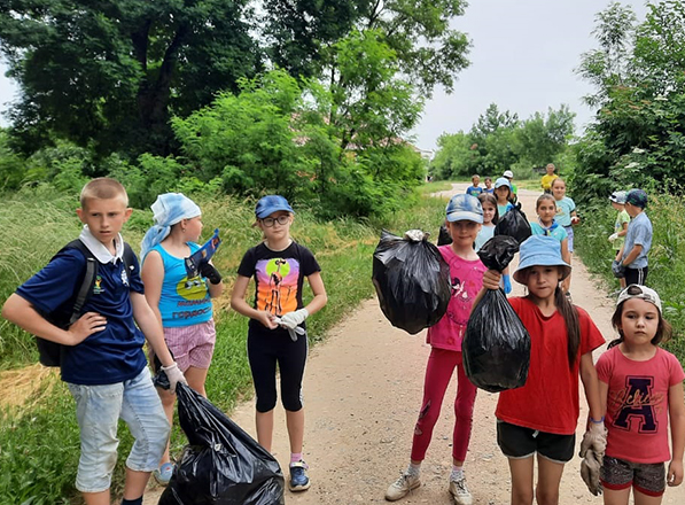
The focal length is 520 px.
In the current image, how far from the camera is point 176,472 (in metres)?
2.61

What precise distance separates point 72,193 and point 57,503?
1097 cm

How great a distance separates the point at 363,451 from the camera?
12.1ft

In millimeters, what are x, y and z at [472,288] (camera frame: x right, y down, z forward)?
(772, 215, 3019)

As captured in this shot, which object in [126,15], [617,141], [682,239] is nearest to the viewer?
[682,239]

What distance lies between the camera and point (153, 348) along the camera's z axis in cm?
287

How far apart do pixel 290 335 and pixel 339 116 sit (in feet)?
39.5

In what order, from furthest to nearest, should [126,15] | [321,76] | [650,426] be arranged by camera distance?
[321,76]
[126,15]
[650,426]

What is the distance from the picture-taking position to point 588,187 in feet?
43.4

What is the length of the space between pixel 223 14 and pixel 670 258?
44.4 feet

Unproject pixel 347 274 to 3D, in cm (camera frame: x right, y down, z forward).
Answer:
(9, 39, 895)

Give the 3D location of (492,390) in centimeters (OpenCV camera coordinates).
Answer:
(67, 61, 225)

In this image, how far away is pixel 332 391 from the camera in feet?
16.0

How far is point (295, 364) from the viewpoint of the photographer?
3.20m

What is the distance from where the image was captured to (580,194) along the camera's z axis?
13650 millimetres

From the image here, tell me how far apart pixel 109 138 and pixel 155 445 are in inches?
647

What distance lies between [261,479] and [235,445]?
202mm

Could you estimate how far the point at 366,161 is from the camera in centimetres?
1446

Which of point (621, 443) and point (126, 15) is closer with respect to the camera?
point (621, 443)

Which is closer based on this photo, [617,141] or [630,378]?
[630,378]

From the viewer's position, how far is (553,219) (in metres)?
5.81

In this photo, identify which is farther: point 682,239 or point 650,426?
point 682,239

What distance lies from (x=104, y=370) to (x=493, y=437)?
271cm
